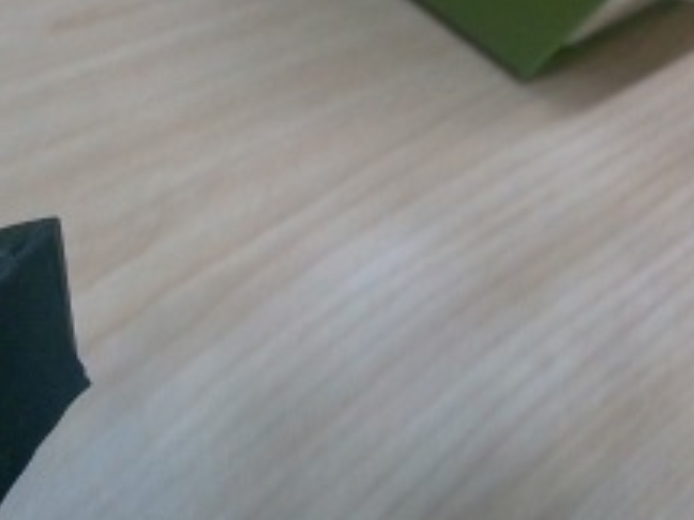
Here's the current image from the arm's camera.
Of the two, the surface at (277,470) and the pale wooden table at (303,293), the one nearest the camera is the surface at (277,470).
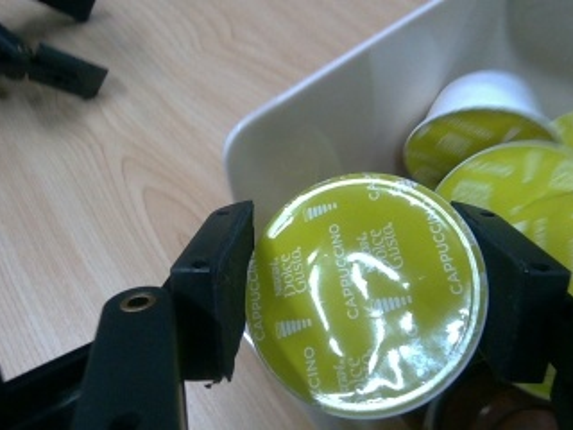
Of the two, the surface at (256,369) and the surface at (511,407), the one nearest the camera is the surface at (511,407).
